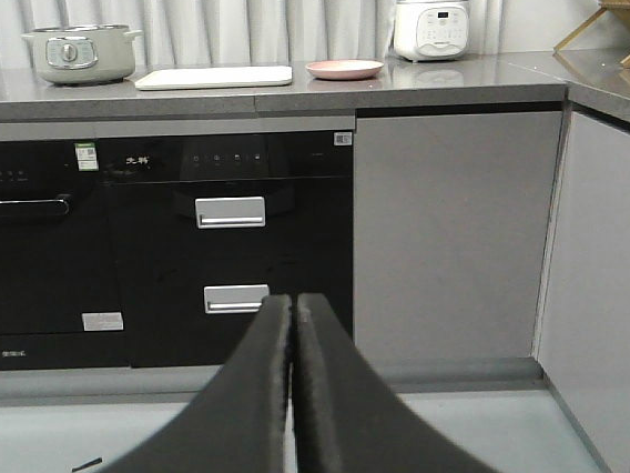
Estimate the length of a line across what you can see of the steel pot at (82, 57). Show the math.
Physical size ≈ 13.5 cm
Edges: (81, 25), (84, 82)
Apparent size = sqrt((84 - 81)^2 + (82 - 25)^2) = 57 px
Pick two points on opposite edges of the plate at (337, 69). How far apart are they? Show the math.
Physical size ≈ 17.7 cm
Edges: (307, 69), (379, 69)
Apparent size = 379 - 307 = 72 px
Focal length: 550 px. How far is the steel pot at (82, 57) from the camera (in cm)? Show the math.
Distance from the camera = focal length * physical size / apparent size = 550 * 13.5 / 57 = 130.3 cm
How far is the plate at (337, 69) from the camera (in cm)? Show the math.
Distance from the camera = focal length * physical size / apparent size = 550 * 17.7 / 72 = 135.2 cm
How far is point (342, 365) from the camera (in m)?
0.087
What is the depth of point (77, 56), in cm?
133.5
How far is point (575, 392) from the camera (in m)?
1.238
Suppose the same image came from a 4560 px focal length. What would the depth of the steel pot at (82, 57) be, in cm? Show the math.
Distance from the camera = focal length * physical size / apparent size = 4560 * 13.5 / 57 = 1080.0 cm
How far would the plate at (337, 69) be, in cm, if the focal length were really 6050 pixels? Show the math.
Distance from the camera = focal length * physical size / apparent size = 6050 * 17.7 / 72 = 1487.3 cm
